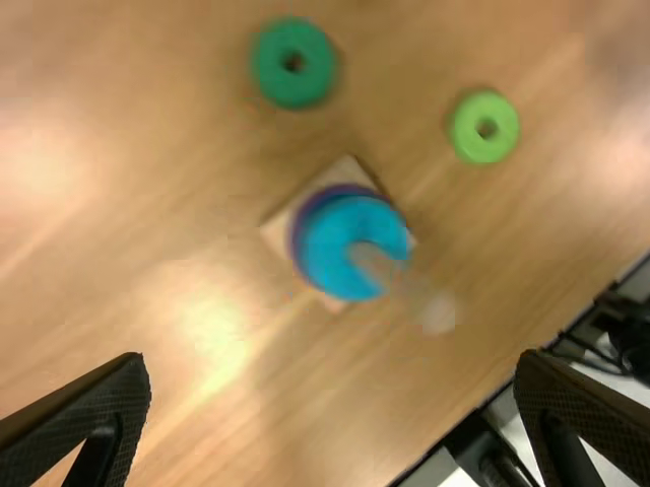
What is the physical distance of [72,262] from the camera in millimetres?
278

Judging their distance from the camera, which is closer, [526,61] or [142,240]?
[142,240]

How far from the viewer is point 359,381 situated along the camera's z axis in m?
0.330

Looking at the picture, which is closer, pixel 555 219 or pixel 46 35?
pixel 46 35

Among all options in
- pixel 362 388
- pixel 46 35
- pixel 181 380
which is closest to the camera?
pixel 46 35

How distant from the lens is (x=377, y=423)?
0.340 meters

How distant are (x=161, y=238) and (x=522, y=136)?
29.1 centimetres

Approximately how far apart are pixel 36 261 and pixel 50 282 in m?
0.017

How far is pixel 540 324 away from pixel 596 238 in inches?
3.53

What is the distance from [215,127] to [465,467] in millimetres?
361

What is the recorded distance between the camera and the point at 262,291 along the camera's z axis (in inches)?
11.99

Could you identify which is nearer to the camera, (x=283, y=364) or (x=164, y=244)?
(x=164, y=244)

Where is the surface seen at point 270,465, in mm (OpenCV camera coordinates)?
(-48, 187, 329)

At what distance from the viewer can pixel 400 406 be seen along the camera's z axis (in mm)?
341

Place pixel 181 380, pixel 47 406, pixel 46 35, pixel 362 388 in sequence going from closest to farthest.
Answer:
pixel 47 406, pixel 46 35, pixel 181 380, pixel 362 388

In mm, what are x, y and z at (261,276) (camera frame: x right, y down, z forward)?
(-51, 26, 302)

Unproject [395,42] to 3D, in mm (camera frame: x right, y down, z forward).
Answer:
(49, -147, 291)

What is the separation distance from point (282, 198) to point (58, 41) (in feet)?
0.579

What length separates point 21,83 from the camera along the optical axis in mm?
255

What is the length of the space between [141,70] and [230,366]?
0.224 metres

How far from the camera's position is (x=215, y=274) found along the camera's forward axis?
0.296 meters

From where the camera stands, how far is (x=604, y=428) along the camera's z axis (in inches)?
2.36

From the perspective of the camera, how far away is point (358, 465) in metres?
0.343
